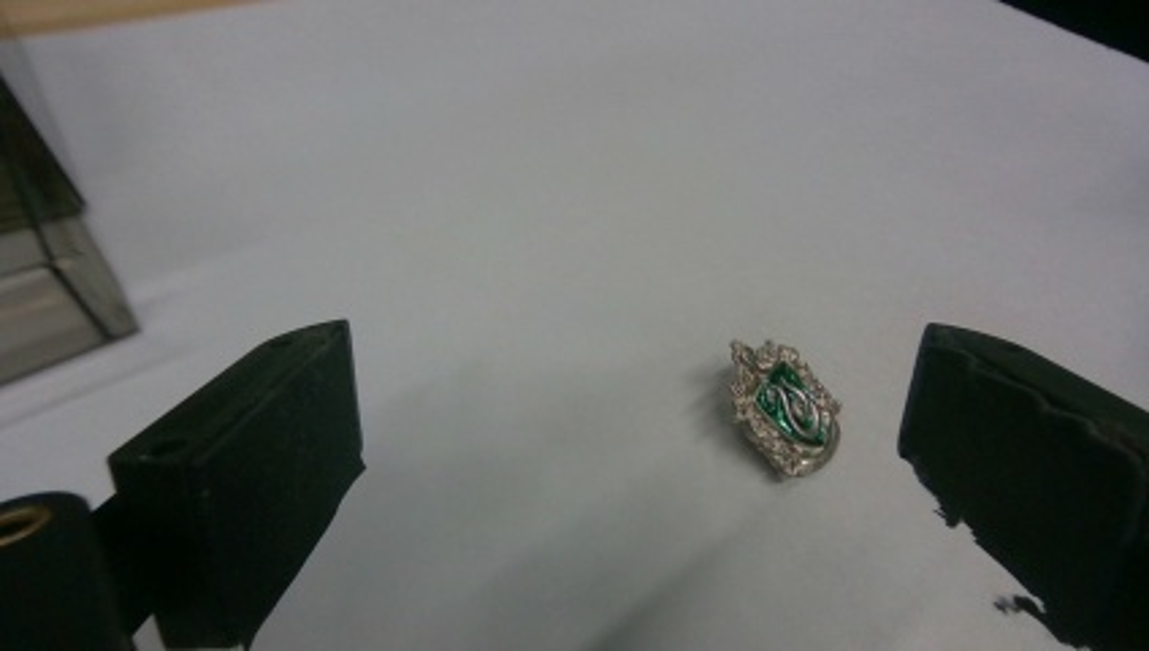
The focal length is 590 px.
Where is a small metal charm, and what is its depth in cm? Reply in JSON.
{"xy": [787, 408], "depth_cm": 15.5}
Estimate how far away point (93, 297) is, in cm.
14.4
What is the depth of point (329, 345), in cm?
8.1
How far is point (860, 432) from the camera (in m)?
0.164
